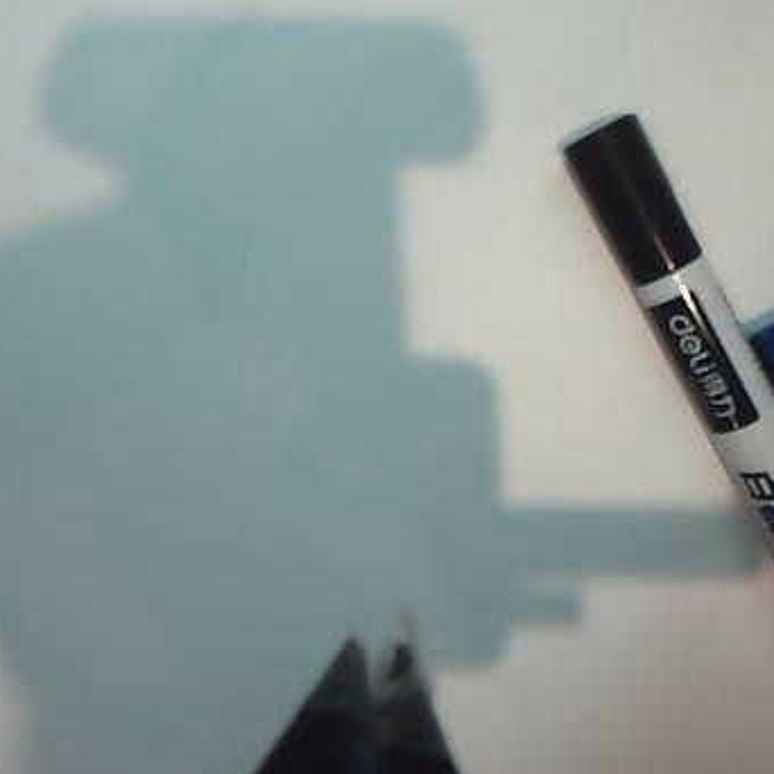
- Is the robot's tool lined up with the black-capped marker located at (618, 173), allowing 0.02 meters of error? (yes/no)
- No
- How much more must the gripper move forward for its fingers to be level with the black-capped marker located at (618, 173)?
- 114 millimeters along the approach axis.
